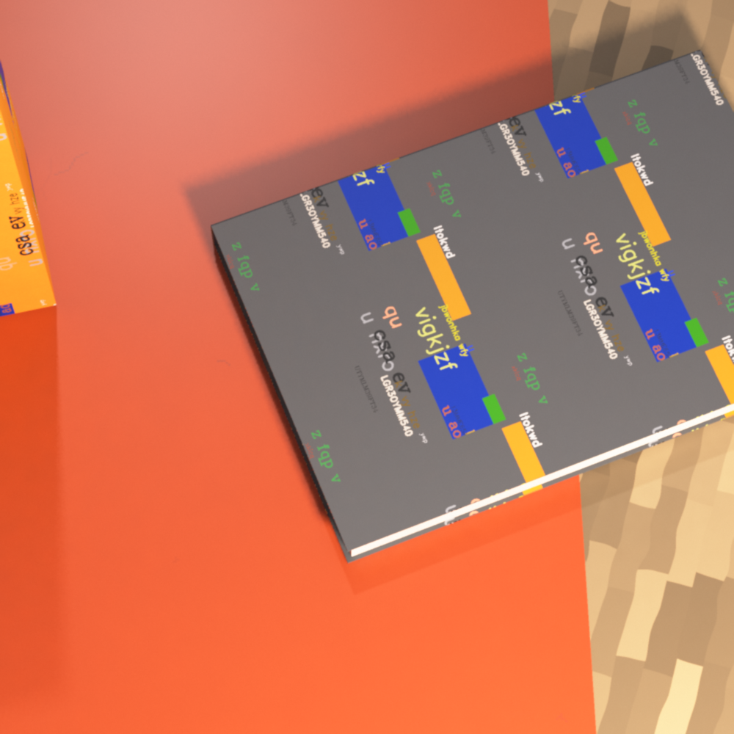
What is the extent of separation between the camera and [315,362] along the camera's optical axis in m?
0.836

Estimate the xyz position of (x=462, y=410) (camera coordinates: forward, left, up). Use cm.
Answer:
(83.0, -3.3, -1.5)

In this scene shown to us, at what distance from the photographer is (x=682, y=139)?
870 mm

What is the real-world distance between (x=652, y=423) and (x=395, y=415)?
8.8cm

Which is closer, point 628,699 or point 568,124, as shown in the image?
point 628,699

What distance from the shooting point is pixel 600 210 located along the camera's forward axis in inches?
33.83

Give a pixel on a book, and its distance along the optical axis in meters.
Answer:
[500, 303], 0.845 meters

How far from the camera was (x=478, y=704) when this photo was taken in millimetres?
804

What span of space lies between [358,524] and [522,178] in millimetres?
143

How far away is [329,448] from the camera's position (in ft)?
2.704

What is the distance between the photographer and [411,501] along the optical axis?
0.817 metres

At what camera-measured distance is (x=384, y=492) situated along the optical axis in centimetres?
81.8

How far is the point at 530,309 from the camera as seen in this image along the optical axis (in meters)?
0.844

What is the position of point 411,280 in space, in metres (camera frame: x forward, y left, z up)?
(0.848, -0.016, 0.030)

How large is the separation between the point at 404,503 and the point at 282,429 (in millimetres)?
55

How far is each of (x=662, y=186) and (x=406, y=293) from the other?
0.101m
